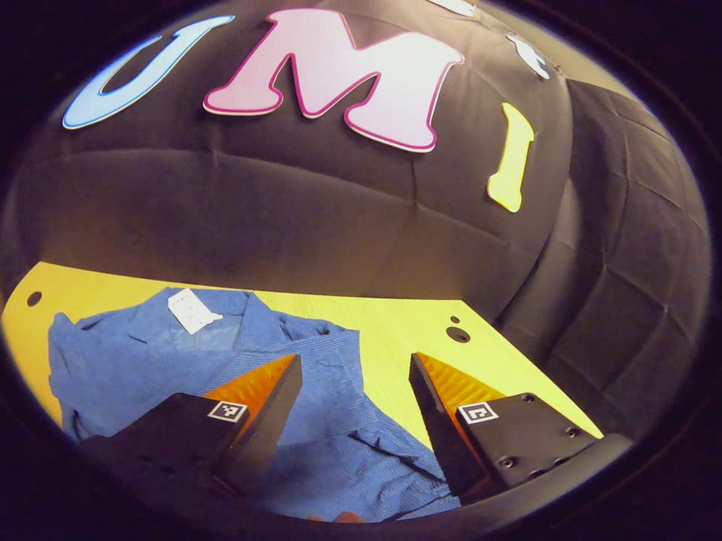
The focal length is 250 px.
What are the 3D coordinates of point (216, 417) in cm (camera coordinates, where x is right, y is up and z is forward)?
(-5.4, -6.2, 6.1)

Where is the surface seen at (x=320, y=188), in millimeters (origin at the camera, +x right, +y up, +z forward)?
(-61, 142, 342)

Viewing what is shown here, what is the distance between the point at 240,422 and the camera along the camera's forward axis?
0.064 meters

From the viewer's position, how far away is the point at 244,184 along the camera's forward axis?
298 mm

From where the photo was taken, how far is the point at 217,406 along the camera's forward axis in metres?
0.068

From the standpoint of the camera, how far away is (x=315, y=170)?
326 mm

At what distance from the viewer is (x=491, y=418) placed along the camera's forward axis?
6.4cm

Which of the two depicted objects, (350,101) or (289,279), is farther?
(289,279)

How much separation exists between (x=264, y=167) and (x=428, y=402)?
1.171 feet

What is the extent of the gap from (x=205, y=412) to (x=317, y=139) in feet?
1.198

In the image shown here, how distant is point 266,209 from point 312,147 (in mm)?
126

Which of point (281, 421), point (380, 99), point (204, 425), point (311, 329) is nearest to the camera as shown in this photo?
point (204, 425)

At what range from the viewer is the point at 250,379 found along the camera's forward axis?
0.105 meters

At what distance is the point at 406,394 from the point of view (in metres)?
0.331

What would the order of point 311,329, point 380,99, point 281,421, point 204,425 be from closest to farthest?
point 204,425, point 281,421, point 380,99, point 311,329

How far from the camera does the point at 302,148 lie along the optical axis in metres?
0.301

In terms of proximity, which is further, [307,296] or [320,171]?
[307,296]

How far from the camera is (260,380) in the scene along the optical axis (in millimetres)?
106

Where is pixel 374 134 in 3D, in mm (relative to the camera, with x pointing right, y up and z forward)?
(21, 231, 306)

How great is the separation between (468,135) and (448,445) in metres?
0.478

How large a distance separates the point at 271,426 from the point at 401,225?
1.273ft

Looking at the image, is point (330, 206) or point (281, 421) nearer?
point (281, 421)

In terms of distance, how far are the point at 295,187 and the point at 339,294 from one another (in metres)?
0.257
